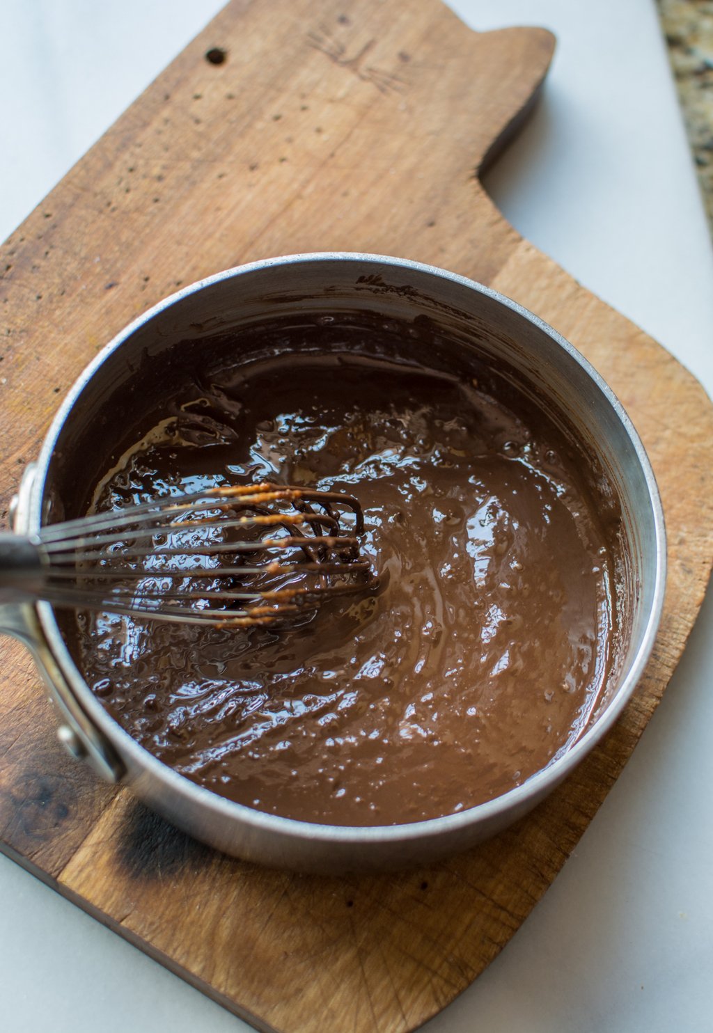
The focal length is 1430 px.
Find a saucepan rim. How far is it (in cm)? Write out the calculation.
Position in the image: (328, 830)
Edges: (59, 416), (597, 742)
Size in the image = √((597 - 59)² + (742 - 416)²) = 629 px
True size ≈ 16.9 cm
Distance from the camera = focal length × true size / size in the image = 1430 × 16.9 / 629 = 38.4 cm
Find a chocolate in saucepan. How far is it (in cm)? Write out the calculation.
Position in the image: (433, 548)
Edges: (305, 321), (429, 817)
Size in the image = √((429 - 305)² + (817 - 321)²) = 511 px
True size ≈ 16.5 cm
Distance from the camera = focal length × true size / size in the image = 1430 × 16.5 / 511 = 46.2 cm
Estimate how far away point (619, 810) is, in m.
0.480
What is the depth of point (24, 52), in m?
0.572
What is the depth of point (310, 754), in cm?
43.6
